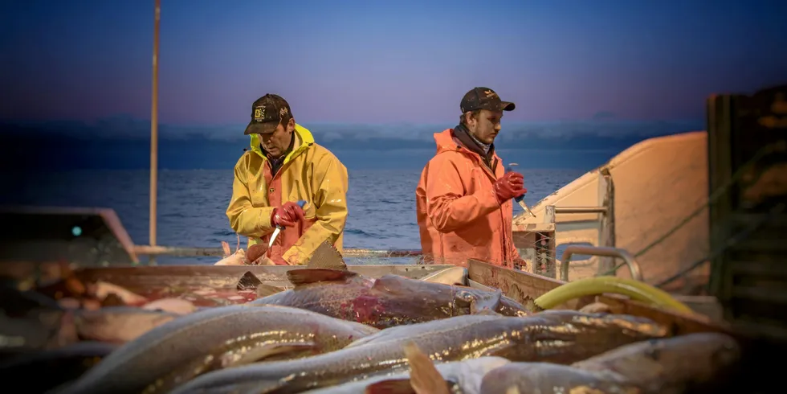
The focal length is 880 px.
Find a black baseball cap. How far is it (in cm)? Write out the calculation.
Position in the image: (484, 101)
Edge pixels: (462, 99), (515, 105)
Size in the image = √((515 - 462)² + (105 - 99)²) = 53 px
Real size ≈ 28.2 cm
Distance = focal length · real size / size in the image = 880 · 28.2 / 53 = 468.2 cm
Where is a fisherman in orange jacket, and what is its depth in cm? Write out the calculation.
Position in the image: (470, 189)
Edge pixels: (463, 264), (478, 88)
Size in the image = √((478 - 463)² + (264 - 88)²) = 177 px
Real size ≈ 89.6 cm
Distance = focal length · real size / size in the image = 880 · 89.6 / 177 = 445.5 cm
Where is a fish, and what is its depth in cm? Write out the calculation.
Position in the image: (384, 299)
Edge pixels: (251, 301), (523, 306)
Size in the image = √((523 - 251)² + (306 - 301)²) = 272 px
Real size ≈ 87.6 cm
Distance = focal length · real size / size in the image = 880 · 87.6 / 272 = 283.4 cm
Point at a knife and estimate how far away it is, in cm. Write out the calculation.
Position in the image: (520, 197)
Edge pixels: (508, 163), (530, 215)
Size in the image = √((530 - 508)² + (215 - 163)²) = 56 px
Real size ≈ 27.0 cm
Distance = focal length · real size / size in the image = 880 · 27.0 / 56 = 424.3 cm
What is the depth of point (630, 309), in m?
2.31
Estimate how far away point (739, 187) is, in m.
2.02
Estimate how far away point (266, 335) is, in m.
2.40
